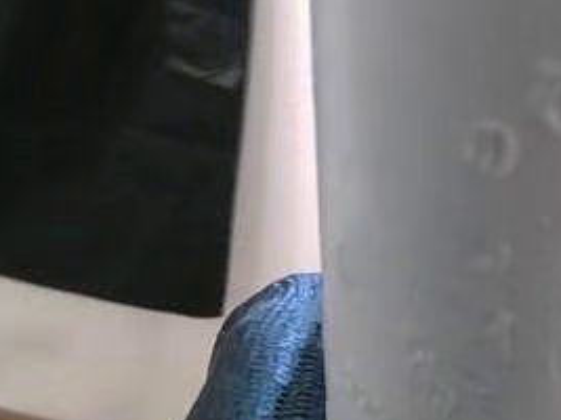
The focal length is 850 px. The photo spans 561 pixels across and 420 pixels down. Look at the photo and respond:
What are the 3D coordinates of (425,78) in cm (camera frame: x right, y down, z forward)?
(0.9, -0.8, 5.1)

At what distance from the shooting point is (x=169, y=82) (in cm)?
66.6

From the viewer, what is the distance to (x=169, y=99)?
0.674 m

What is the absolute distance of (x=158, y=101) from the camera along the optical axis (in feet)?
2.222

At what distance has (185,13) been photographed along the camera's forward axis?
2.070ft

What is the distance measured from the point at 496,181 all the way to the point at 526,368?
0.014m

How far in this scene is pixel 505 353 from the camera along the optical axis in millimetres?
57

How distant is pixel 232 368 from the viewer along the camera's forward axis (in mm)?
72

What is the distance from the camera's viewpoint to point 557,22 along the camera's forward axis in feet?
0.155

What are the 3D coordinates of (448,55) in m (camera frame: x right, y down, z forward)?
(0.010, -0.009, 0.050)

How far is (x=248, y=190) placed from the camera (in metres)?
0.745

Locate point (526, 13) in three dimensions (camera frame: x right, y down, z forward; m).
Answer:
(0.014, -0.011, 0.047)

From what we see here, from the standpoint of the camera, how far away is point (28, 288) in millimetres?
874
